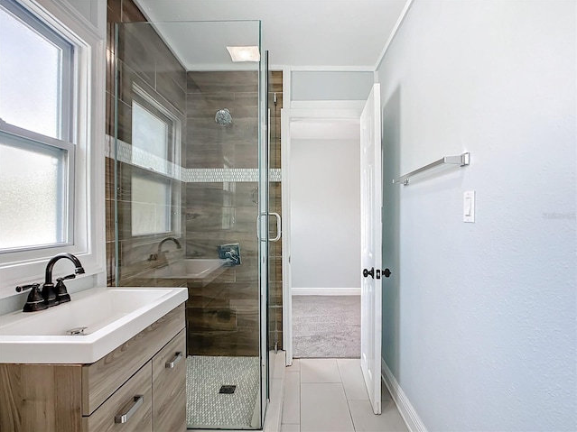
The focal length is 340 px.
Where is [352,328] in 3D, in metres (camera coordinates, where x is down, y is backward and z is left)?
(1.28, -3.81, -0.73)

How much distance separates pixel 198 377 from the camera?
2.03 metres

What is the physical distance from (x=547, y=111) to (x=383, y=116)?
1874 millimetres

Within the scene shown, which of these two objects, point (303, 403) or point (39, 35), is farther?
point (303, 403)

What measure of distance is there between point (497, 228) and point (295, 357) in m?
2.35

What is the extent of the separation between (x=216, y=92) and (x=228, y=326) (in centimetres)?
156

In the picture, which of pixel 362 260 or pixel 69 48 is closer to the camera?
pixel 69 48

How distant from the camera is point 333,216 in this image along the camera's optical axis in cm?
540

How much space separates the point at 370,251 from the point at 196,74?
5.64 ft

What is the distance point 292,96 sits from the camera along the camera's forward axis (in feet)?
9.81

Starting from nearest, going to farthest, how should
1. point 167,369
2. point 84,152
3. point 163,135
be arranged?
point 167,369
point 84,152
point 163,135

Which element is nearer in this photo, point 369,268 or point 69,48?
point 69,48

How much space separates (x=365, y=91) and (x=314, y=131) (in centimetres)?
196

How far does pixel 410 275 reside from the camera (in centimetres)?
204

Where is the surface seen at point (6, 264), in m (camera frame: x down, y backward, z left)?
(0.18, -1.21, 1.02)

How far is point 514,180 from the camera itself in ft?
3.45

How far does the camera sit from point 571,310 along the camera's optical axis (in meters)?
0.83

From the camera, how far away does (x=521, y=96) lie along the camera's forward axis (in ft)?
3.35

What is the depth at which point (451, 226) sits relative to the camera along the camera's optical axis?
148cm

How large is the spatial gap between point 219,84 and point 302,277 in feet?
12.4

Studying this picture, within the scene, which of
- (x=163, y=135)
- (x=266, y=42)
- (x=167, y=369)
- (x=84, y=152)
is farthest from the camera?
(x=266, y=42)

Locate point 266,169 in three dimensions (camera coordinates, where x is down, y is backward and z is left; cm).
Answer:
(-30, -212, 14)

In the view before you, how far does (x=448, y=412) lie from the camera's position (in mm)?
1518
